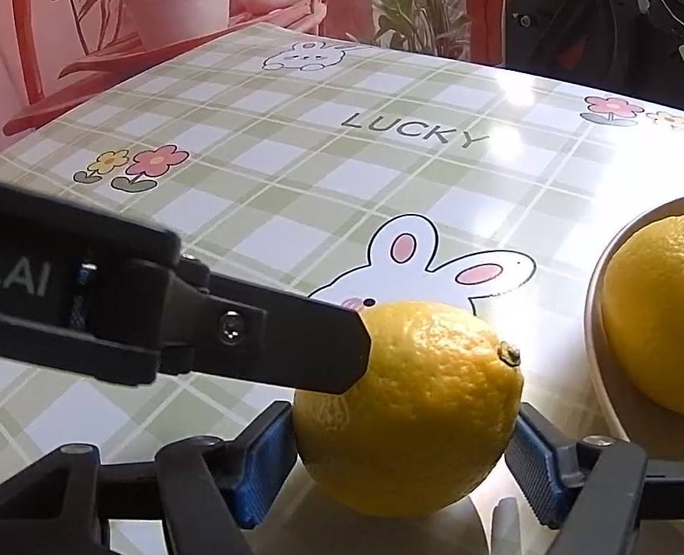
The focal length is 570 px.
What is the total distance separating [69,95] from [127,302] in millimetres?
642

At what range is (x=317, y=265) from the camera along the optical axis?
24.7 centimetres

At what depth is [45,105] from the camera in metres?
0.591

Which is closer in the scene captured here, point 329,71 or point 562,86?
point 562,86

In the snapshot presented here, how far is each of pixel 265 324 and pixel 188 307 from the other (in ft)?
0.057

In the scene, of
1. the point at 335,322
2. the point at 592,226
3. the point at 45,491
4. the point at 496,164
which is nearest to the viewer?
the point at 45,491

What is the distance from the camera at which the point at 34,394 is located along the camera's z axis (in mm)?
207

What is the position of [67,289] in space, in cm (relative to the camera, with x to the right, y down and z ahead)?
(-3.6, 0.2, 7.0)

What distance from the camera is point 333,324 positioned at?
0.106 m

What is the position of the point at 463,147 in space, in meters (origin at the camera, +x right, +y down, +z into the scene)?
(0.066, -0.072, 0.311)

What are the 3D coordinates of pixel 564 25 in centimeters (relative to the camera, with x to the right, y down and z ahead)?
(43.0, -50.1, 101.1)

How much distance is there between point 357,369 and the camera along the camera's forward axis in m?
0.102

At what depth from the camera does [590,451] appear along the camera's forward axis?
90mm

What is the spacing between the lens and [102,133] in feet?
1.301

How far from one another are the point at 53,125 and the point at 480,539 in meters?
0.446

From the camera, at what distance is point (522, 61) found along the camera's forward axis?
1.168 meters

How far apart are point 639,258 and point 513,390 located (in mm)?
72

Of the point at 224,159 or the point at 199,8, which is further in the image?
the point at 199,8

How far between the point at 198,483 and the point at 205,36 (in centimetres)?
66.1

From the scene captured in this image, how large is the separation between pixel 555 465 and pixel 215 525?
58 mm

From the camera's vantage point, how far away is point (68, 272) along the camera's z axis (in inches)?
2.77

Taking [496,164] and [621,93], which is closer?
[496,164]

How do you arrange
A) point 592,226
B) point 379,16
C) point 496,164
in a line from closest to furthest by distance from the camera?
point 592,226
point 496,164
point 379,16
